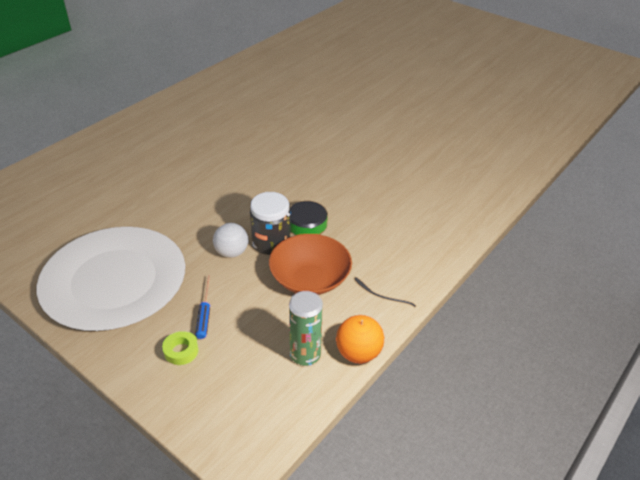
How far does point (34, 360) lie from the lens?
2092 millimetres

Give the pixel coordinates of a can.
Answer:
(308, 218)

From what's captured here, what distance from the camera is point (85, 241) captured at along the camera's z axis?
1259 millimetres

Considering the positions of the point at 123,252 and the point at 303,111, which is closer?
the point at 123,252

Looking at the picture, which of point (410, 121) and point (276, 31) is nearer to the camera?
point (410, 121)

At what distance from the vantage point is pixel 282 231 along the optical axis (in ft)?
4.000

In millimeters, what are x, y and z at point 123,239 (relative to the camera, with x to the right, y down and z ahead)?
(-392, -1, 1269)

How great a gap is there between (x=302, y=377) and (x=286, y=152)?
0.642 metres

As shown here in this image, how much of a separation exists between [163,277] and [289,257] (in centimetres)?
24.0

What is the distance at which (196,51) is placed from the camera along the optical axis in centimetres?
372.2

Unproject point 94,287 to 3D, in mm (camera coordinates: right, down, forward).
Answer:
(-418, 88, 1181)

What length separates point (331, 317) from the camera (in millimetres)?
1142

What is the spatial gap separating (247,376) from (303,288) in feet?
0.701

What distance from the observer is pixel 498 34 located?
2.010 meters

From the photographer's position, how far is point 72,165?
1.465 meters

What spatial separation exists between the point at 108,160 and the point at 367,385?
830 millimetres

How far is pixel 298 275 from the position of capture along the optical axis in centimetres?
121.2

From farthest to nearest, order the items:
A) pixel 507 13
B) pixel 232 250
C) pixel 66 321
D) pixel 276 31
1. pixel 507 13
2. pixel 276 31
3. pixel 232 250
4. pixel 66 321
